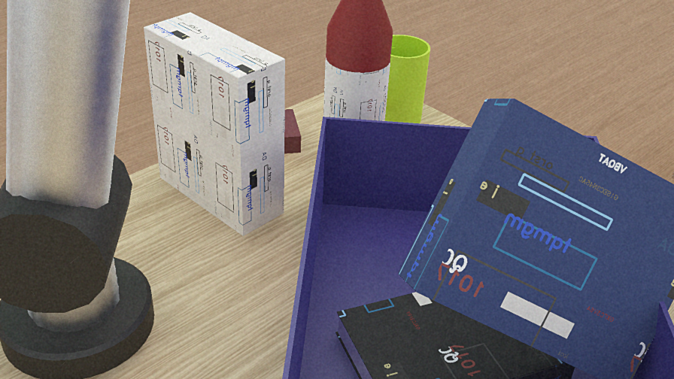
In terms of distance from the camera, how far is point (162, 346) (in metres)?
0.71

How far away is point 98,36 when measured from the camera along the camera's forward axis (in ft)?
1.73

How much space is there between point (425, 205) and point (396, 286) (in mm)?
138

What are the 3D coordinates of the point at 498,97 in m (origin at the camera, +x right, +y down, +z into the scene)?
(0.539, -0.308, 2.540)

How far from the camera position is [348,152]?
858mm

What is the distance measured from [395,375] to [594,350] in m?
0.17

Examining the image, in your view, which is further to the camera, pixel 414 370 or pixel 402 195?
pixel 402 195

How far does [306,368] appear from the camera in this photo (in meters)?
0.70

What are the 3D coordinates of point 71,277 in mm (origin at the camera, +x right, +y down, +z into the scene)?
(-216, 71, 617)

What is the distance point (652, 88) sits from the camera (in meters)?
2.65

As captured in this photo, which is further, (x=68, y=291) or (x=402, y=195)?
(x=402, y=195)

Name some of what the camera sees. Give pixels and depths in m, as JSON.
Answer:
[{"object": "box", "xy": [218, 119], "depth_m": 0.789}, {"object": "mug", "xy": [407, 79], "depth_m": 1.009}]

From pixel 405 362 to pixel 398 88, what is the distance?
450 mm

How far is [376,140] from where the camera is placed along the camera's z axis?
0.85 m

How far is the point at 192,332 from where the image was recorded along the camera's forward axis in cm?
73.1

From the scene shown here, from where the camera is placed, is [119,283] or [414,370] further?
[119,283]

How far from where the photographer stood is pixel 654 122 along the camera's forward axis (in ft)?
8.04

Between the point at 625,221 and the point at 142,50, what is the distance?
234.9cm
